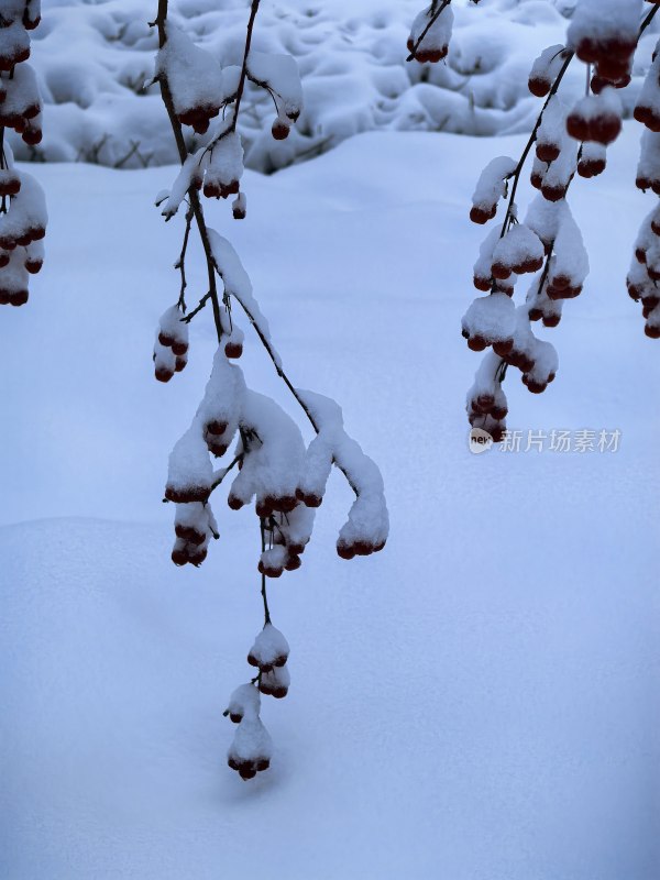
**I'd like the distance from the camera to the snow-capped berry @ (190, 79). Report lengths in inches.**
33.3

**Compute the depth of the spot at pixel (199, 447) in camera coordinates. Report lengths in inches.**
36.8

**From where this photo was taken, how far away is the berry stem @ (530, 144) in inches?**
33.6

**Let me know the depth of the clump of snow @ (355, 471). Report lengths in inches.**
38.3

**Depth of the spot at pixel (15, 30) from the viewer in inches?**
35.1

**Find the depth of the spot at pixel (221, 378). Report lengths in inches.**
37.5

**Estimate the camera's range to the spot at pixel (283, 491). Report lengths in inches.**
36.6

